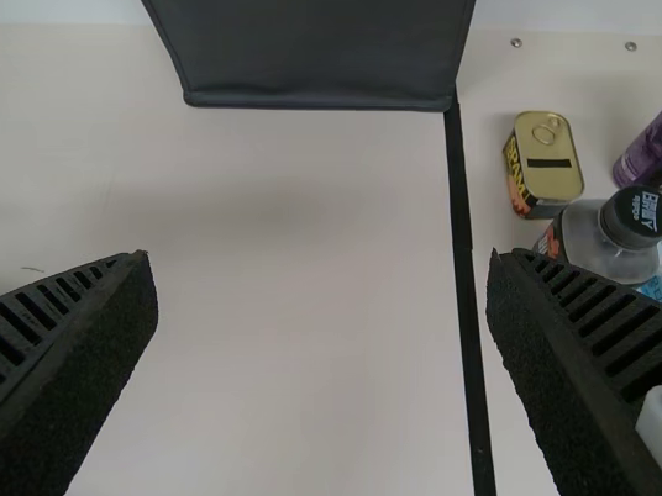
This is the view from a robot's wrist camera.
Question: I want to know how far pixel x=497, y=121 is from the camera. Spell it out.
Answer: Twenty-one inches

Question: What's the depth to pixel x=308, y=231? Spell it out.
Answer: Nineteen inches

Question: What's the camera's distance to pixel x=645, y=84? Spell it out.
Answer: Twenty-two inches

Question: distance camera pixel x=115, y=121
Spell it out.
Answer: Twenty-one inches

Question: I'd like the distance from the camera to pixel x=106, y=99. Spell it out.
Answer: Twenty-two inches

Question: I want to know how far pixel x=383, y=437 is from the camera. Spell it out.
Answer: Sixteen inches

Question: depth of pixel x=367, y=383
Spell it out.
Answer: Seventeen inches

